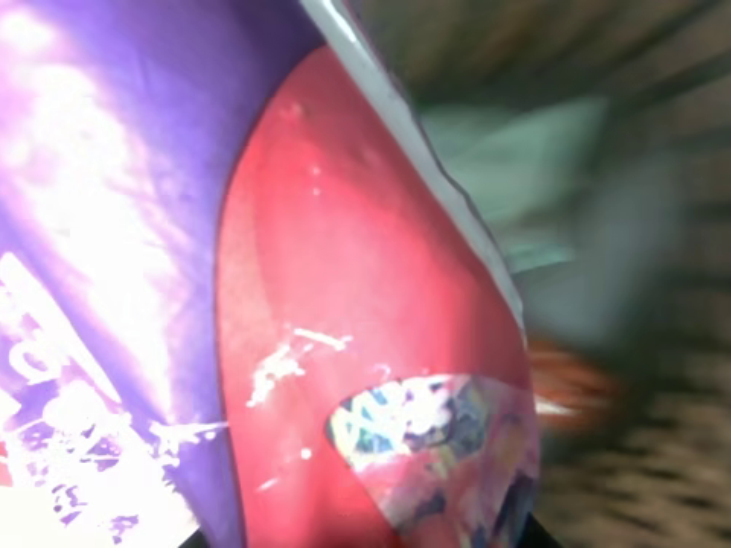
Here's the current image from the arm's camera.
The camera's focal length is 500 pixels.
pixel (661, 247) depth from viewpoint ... 28.5 cm
